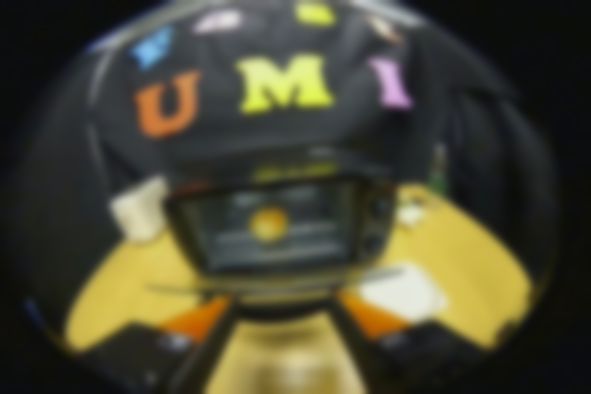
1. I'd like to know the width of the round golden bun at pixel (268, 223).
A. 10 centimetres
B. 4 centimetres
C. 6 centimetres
C
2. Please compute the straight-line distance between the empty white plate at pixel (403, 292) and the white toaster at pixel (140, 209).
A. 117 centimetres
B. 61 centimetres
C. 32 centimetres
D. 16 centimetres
B
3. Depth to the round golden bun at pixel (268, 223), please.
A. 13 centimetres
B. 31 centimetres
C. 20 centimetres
B
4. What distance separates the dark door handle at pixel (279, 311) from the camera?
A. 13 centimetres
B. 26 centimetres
A
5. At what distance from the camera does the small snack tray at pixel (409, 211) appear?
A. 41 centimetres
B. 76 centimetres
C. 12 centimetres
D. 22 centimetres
A
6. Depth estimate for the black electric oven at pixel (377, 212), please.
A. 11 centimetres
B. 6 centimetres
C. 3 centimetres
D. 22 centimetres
D
